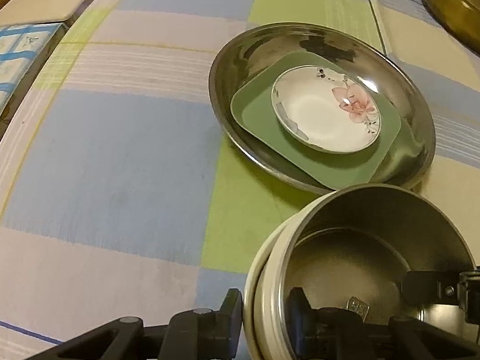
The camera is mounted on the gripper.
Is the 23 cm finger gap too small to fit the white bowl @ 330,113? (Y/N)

N

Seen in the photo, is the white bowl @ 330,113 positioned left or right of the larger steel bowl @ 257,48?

Right

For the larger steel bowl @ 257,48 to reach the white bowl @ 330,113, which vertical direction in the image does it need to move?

Down

